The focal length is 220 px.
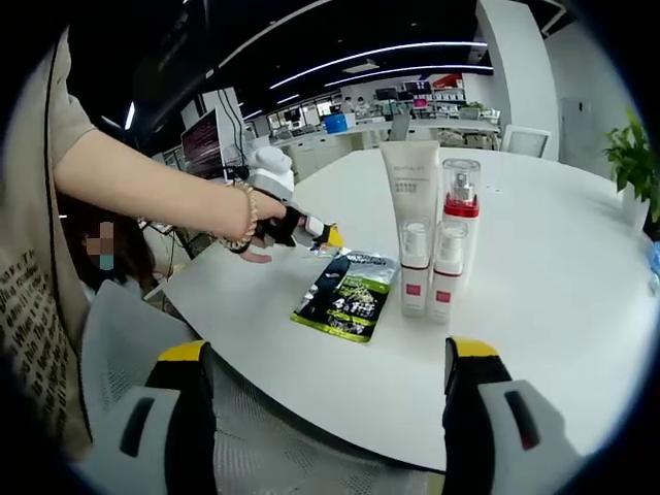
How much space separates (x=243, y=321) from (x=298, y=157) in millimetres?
2964

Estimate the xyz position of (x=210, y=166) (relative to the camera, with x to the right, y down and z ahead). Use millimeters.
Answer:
(-368, -253, 579)

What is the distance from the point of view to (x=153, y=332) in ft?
0.798

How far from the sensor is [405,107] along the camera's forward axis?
4.036 m

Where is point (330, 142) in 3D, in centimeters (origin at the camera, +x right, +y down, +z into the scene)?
(3.5, -130.2, 250.0)

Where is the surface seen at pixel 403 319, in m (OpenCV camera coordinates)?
(0.091, 0.086, 0.237)

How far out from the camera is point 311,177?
2.838 feet

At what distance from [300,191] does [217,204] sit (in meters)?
0.565

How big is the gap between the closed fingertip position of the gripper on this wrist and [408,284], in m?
0.106

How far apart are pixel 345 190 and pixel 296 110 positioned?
17.937 ft

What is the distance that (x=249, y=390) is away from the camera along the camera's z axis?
20.8 centimetres

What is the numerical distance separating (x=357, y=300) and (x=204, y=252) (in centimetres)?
47.3

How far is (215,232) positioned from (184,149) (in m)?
0.744

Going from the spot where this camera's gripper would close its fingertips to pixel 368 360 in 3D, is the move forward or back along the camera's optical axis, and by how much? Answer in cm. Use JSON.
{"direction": "forward", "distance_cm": 7.8}

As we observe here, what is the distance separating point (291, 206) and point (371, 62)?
5655 mm

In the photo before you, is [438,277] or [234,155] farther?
[234,155]

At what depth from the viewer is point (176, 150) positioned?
385.8 centimetres

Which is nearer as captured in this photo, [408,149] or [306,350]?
[408,149]

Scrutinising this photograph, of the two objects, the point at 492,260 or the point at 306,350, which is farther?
the point at 492,260

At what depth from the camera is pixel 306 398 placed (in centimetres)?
18.3

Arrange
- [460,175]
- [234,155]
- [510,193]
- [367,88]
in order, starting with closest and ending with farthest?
[460,175] → [510,193] → [234,155] → [367,88]

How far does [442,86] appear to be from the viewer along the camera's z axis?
359.5 centimetres

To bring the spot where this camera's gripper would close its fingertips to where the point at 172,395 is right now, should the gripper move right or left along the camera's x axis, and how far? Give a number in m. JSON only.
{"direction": "left", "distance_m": 0.069}

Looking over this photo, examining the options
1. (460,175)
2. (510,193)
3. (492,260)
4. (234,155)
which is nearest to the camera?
(460,175)

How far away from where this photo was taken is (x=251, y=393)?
0.669 ft

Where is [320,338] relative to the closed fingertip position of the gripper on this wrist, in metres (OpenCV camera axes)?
(-0.020, 0.056, 0.118)

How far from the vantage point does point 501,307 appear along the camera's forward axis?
197 millimetres
